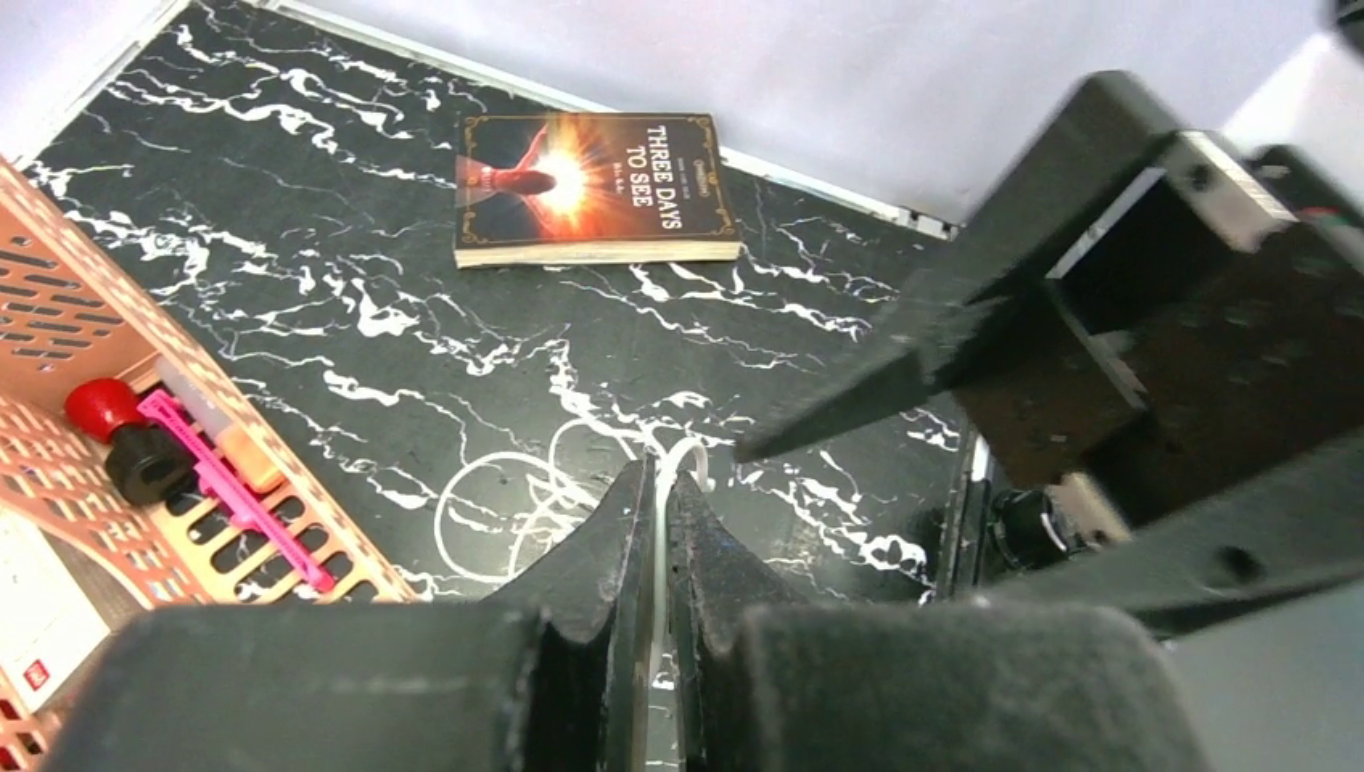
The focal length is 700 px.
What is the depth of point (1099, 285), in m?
0.173
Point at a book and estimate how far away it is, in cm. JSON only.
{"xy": [584, 185], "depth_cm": 53.5}
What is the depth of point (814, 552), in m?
0.452
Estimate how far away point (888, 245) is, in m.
0.565
